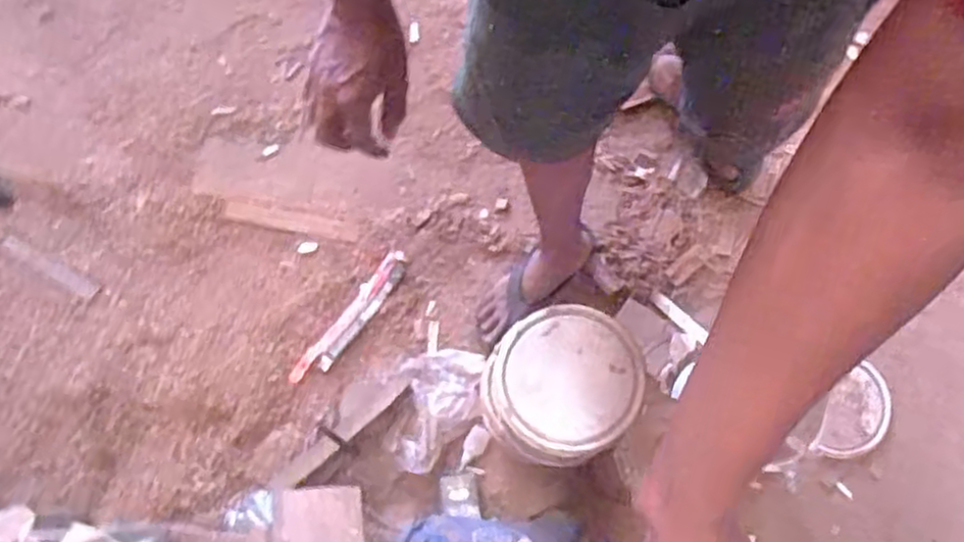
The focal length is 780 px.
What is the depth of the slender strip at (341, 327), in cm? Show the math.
Edges: (404, 253), (294, 386)
Physical size: about 30.0 cm
Size in the image = sqrt((404 - 294)^2 + (386 - 253)^2) = 173 px
Depth = focal length * physical size / size in the image = 780 * 30.0 / 173 = 135.3 cm
